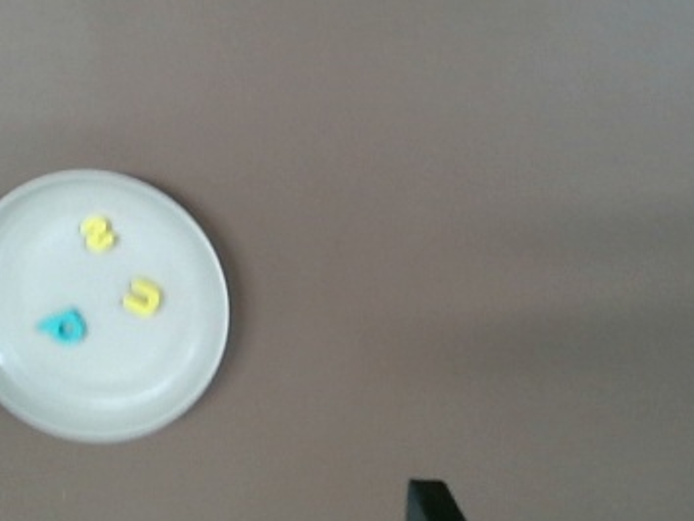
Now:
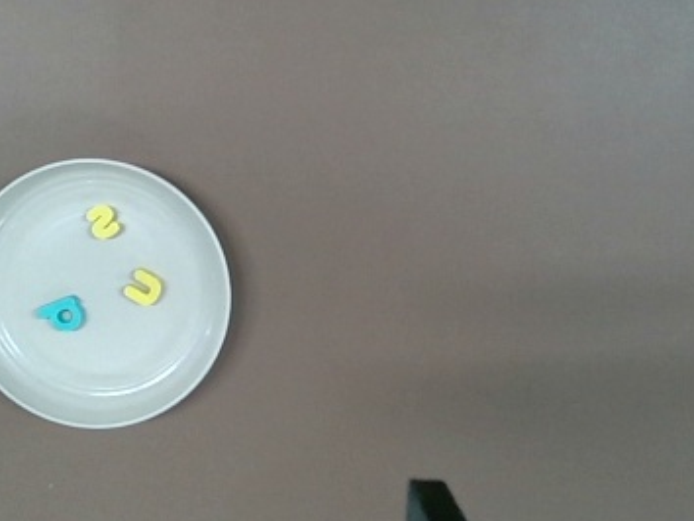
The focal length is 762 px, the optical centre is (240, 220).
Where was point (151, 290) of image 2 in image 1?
[150, 300]
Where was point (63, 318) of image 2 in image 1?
[64, 331]
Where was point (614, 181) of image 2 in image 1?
[624, 165]
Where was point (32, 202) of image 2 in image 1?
[25, 218]
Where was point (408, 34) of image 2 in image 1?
[399, 24]
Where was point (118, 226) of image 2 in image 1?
[113, 237]
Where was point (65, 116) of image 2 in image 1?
[53, 129]
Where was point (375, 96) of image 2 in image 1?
[367, 91]
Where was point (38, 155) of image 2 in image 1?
[28, 169]
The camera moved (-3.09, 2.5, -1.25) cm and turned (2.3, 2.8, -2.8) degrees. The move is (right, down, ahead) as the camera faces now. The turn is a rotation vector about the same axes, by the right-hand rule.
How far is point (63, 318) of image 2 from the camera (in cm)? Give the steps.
Same point in image 1: (64, 331)
Lens distortion: small
Without the rotation = (64, 331) rotated by (-2.3, -2.8, 2.8) degrees = (17, 354)
Disparity in x = 17 - 63 = -46 px
Pixels from centre = 17 - 240 = -223 px
Depth = (focal length * move right - pixels from centre * move ahead) / disparity = (762 * (-3.09) - (-223) * (-1.25)) / (-46) = (-2354.58 - 278.75) / (-46) = -2633.33 / (-46) = 57.2 cm
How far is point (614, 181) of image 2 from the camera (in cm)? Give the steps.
Same point in image 1: (624, 165)
Lens distortion: small
Without the rotation = (624, 165) rotated by (-2.3, -2.8, 2.8) degrees = (579, 214)
Disparity in x = 579 - 614 = -35 px
Pixels from centre = 579 - 240 = 339 px
Depth = (focal length * move right - pixels from centre * move ahead) / disparity = (762 * (-3.09) - 339 * (-1.25)) / (-35) = (-2354.58 - (-423.75)) / (-35) = -1930.83 / (-35) = 55.2 cm
